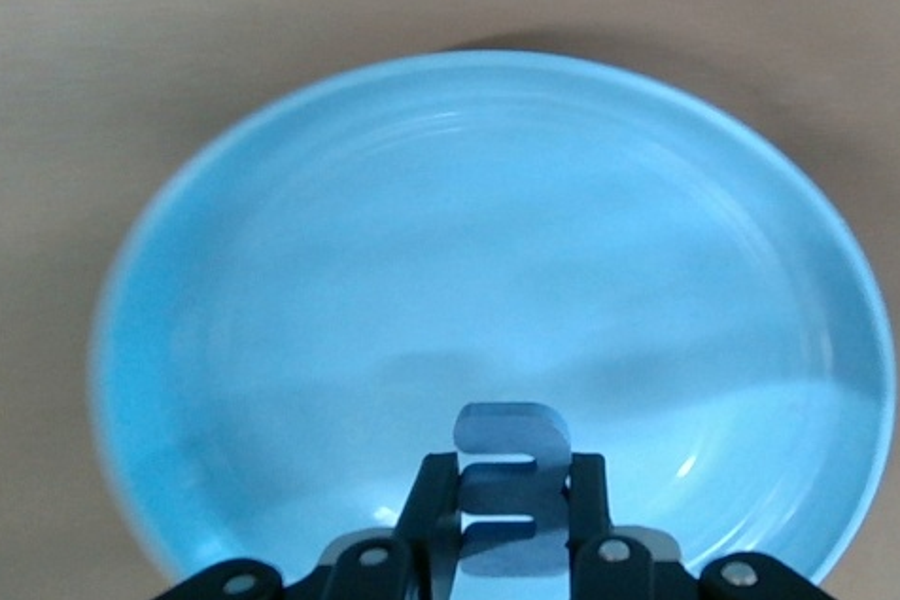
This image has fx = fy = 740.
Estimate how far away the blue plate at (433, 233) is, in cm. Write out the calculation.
True size ≈ 18.4 cm
Edge pixels: (99, 314), (885, 316)
Size in the image = √((885 - 99)² + (316 - 314)²) = 786 px
Distance from the camera = focal length × true size / size in the image = 740 × 18.4 / 786 = 17.3 cm
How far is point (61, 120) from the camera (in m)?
0.176
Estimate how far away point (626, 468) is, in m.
0.212
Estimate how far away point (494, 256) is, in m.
0.187
